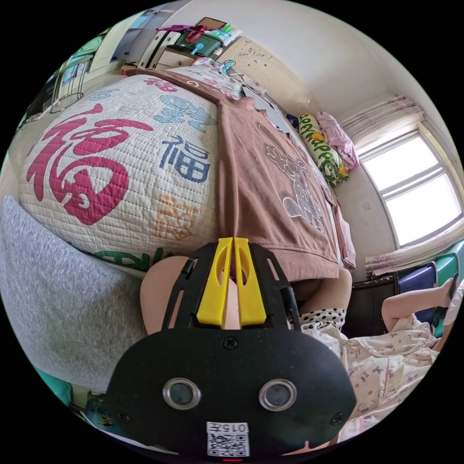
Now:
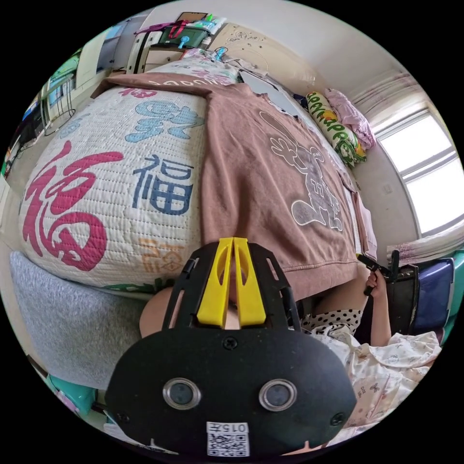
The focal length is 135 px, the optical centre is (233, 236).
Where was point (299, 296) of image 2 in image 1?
[293, 275]
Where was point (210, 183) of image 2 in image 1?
[224, 166]
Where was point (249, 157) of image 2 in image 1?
[251, 157]
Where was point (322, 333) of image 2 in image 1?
[311, 328]
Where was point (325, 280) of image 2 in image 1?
[312, 267]
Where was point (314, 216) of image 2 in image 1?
[300, 213]
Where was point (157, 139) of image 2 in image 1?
[180, 126]
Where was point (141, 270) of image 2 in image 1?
[149, 232]
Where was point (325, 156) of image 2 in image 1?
[310, 170]
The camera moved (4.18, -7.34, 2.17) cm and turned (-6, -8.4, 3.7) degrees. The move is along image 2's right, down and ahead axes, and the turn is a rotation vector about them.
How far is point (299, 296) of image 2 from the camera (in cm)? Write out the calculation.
Match in image 1: (293, 275)
Lens distortion: too large to triangulate
Depth by eye ≈ 24.0 cm
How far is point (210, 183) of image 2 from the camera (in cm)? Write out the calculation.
Match in image 1: (224, 166)
Lens distortion: too large to triangulate
Depth by eye ≈ 19.8 cm
